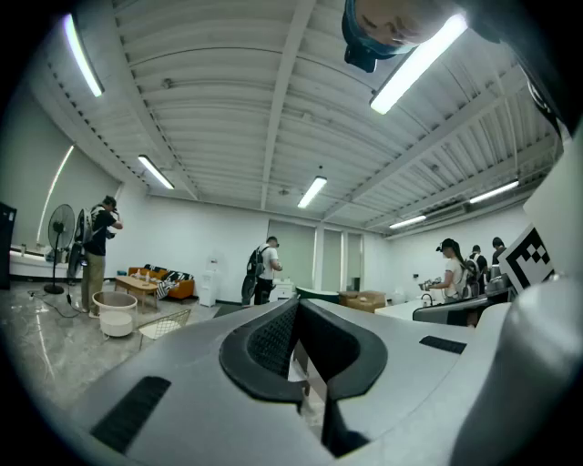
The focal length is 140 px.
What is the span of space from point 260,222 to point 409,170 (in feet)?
12.162

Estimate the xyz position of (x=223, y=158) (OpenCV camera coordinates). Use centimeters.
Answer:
(-124.3, -129.4, 209.9)

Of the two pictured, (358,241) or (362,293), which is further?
(358,241)

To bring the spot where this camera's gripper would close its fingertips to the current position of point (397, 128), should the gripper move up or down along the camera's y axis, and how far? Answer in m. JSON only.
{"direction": "up", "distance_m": 1.350}

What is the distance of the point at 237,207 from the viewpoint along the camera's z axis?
379.4cm

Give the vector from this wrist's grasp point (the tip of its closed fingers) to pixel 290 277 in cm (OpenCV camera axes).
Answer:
(-12.6, 125.2, 373.7)

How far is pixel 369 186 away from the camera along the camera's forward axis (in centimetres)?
234.6

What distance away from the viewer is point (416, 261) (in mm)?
3757

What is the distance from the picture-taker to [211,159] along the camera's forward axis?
210.4 centimetres

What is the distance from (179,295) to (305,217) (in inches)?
149.56

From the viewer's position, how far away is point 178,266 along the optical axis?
9.761 feet

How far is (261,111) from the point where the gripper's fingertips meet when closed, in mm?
1927

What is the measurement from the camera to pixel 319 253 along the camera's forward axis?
4185mm

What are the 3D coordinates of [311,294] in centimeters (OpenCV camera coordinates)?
(39.5, 146.7, 304.3)

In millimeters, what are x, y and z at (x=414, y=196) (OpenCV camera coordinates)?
(2774, -835, 2537)

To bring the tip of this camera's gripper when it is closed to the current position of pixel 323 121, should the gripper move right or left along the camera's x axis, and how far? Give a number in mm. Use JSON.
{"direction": "right", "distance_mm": 349}

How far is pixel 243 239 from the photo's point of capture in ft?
11.995

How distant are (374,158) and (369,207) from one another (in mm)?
1845

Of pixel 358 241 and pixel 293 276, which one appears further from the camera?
pixel 358 241

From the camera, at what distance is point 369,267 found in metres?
4.469

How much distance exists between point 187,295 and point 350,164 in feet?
14.472

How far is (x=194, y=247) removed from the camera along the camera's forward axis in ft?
10.571

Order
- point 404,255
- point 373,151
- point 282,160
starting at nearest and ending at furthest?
1. point 373,151
2. point 282,160
3. point 404,255

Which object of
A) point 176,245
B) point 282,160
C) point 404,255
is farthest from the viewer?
point 404,255

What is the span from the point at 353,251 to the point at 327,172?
10.624ft

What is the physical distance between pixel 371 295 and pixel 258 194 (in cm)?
371.2

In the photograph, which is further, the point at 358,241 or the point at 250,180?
the point at 358,241
